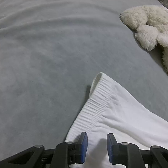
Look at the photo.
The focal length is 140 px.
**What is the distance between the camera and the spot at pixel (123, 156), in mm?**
It's 88 millimeters away.

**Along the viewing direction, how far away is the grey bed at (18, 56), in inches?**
Looks like 7.1 inches.

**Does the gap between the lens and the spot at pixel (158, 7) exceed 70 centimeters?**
no

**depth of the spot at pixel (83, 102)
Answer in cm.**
The depth is 18.9 centimeters.

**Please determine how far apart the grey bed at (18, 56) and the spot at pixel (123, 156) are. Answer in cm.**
About 17.4 centimeters apart.

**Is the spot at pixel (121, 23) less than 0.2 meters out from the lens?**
no

